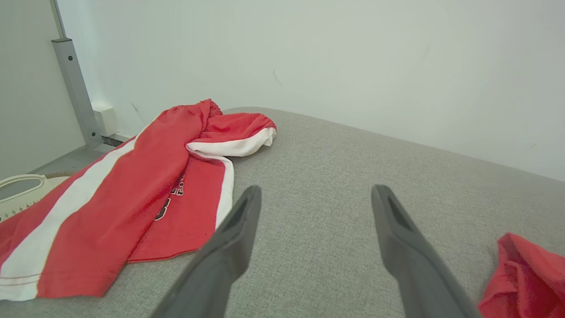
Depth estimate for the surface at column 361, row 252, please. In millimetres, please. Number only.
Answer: 228
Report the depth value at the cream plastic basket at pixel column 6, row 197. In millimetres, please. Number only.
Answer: 607
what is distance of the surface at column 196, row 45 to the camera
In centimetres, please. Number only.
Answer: 74.9
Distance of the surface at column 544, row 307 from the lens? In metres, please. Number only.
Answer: 0.170
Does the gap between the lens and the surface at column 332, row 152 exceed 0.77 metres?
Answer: No.
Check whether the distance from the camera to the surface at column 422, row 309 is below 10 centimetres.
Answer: Yes.
